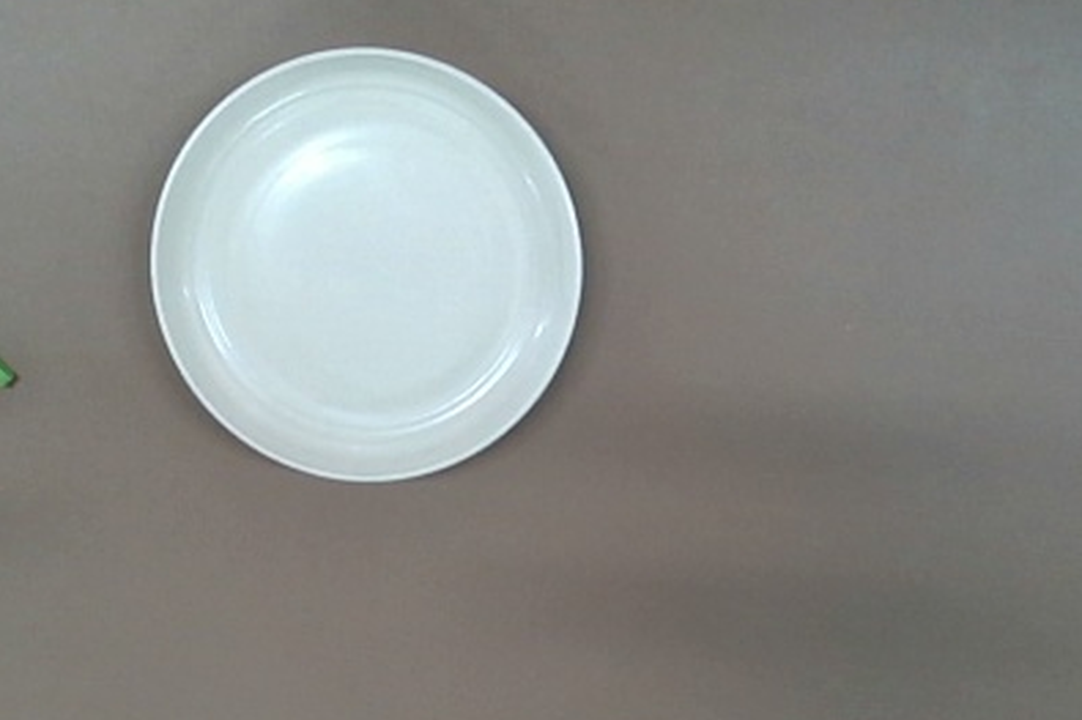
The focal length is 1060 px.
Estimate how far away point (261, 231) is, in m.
0.503
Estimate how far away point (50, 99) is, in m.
0.492
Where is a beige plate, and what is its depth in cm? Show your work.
Location: (368, 264)
Edges: (368, 50), (368, 483)
Size in the image = 483 − 50 = 433 px
Physical size ≈ 20.0 cm
Distance = focal length × physical size ÷ size in the image = 1060 × 20.0 ÷ 433 = 49.0 cm
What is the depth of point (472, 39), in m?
0.487
